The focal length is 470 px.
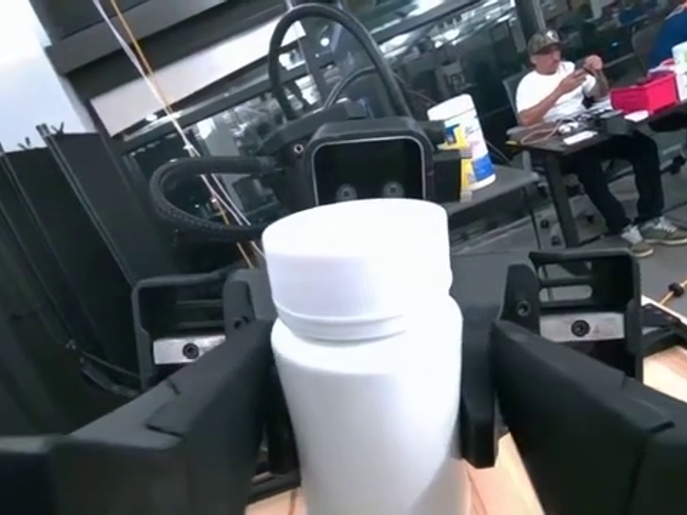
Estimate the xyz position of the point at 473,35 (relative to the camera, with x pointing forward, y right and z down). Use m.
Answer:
(3.212, 0.902, -1.551)

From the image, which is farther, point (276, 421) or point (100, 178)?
point (100, 178)

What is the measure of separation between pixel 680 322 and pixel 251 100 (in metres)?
3.088

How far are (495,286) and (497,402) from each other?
0.053m

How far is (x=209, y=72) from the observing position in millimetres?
3059

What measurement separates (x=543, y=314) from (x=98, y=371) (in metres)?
0.573

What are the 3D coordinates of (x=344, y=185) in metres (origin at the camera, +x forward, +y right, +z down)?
(0.185, 0.000, -0.029)

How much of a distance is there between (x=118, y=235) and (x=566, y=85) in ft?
8.846

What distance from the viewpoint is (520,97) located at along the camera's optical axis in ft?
9.293

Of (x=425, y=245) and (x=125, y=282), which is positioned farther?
(x=125, y=282)

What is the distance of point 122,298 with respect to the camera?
2.657 meters

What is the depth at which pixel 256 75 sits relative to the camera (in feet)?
10.401

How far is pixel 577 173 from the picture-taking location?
2617 mm

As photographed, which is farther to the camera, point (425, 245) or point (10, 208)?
point (10, 208)

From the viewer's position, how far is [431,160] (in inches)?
6.95

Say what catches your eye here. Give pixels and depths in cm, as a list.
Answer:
- seated person (541, 93): 273.7 cm

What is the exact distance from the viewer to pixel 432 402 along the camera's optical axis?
0.085 metres

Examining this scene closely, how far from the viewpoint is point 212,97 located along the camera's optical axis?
318.8cm
